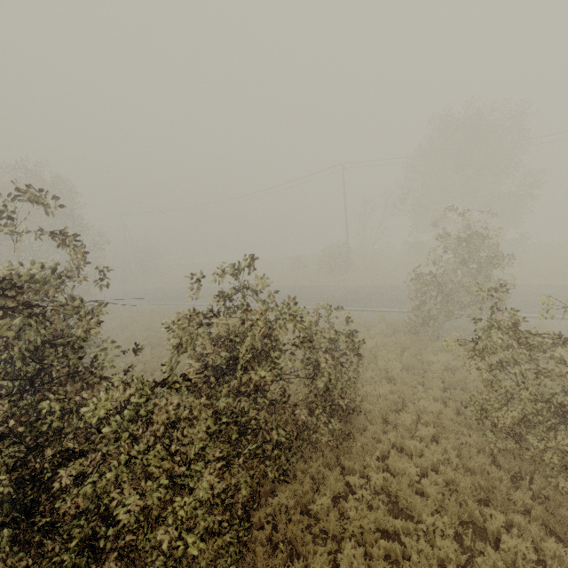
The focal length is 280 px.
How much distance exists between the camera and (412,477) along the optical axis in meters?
6.85

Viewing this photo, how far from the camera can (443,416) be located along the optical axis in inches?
328

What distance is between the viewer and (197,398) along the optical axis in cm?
588

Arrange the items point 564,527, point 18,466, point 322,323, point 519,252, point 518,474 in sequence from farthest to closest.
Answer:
point 519,252, point 322,323, point 518,474, point 564,527, point 18,466

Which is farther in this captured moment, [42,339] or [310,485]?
[310,485]

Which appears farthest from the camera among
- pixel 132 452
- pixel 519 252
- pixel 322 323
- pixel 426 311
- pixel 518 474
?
pixel 519 252

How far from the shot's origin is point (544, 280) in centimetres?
2119

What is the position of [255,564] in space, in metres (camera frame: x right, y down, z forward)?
(-0.57, 5.54, 5.60)

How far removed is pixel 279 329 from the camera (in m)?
5.71

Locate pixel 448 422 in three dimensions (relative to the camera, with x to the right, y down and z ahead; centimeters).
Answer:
(464, 389, 800)

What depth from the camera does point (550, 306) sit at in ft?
20.3

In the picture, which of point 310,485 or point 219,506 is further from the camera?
point 310,485

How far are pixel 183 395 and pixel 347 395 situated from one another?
442 cm

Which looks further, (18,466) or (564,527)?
(564,527)

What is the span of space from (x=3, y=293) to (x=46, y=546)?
3.86 meters

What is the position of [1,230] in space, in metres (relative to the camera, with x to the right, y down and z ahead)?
(-5.14, -0.98, 5.17)

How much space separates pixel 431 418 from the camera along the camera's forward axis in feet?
28.2

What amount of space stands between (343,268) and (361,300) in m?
14.1

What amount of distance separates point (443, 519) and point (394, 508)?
1179 millimetres

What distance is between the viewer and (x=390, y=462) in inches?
281

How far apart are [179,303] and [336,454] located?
23.8m
